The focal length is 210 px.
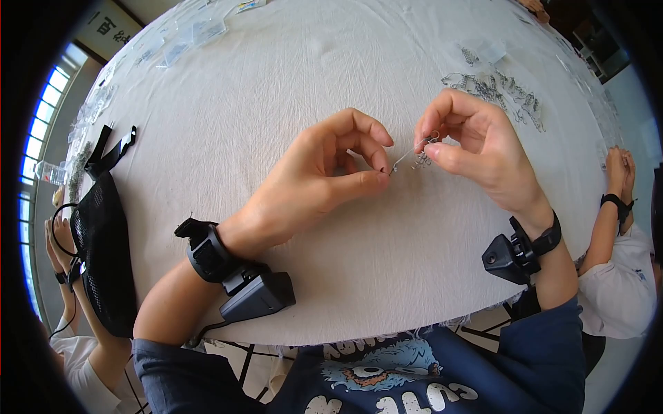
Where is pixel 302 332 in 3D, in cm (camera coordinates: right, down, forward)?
(-4.1, 11.1, 17.8)

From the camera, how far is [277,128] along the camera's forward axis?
198 mm

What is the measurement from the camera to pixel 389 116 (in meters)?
0.200

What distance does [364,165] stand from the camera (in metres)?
0.184

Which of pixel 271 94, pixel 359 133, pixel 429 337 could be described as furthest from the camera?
pixel 429 337

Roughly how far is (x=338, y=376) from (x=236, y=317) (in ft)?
0.514

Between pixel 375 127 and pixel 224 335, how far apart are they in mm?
249

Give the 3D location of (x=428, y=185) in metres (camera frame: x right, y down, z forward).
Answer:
(0.080, -0.029, 0.193)

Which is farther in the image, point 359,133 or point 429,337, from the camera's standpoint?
point 429,337

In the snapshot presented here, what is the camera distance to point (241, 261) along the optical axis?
5.78 inches

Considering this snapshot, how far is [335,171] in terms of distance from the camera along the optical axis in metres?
0.188

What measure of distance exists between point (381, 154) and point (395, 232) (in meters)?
0.071

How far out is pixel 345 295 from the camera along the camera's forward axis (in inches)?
7.17

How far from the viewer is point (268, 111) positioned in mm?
200

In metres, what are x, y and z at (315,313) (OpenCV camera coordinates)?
(-0.027, 0.090, 0.180)

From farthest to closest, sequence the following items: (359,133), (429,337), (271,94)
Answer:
(429,337), (271,94), (359,133)

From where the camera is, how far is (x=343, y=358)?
0.999ft

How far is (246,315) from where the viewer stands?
5.60 inches

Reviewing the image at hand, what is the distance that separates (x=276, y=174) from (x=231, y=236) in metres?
0.053

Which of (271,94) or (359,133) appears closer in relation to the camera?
(359,133)

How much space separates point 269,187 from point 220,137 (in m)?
0.133

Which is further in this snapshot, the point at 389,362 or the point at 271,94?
the point at 389,362

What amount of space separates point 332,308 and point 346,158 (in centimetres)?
13.5
